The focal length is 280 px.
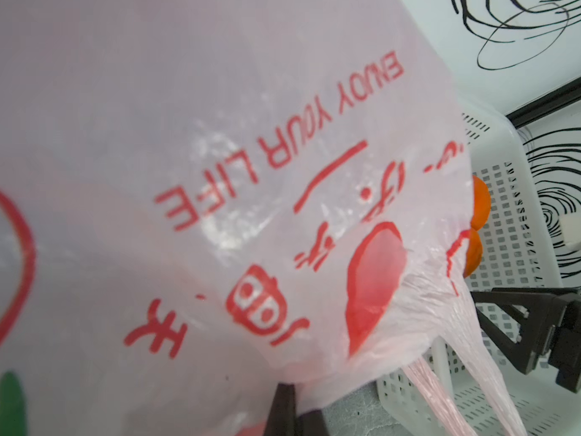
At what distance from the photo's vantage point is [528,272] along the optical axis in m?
0.36

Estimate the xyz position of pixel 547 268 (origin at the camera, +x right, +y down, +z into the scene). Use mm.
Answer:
(318, 59, 345)

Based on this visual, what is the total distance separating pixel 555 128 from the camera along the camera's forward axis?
0.59 metres

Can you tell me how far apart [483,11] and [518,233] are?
295 mm

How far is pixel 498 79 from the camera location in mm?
529

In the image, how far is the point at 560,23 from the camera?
42.9 centimetres

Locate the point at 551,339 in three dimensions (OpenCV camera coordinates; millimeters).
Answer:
(219, 95, 233)

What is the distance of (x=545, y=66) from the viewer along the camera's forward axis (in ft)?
1.67

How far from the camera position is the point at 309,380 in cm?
7.2

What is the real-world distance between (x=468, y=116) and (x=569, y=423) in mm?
326

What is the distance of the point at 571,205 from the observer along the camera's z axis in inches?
22.03

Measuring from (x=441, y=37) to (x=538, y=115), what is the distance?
1.142 ft

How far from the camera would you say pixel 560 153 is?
0.58 m

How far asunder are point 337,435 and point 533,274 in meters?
0.31

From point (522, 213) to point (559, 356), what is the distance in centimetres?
19.9

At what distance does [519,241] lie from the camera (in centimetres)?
37.2

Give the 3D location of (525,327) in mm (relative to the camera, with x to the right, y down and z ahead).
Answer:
(205, 89, 242)
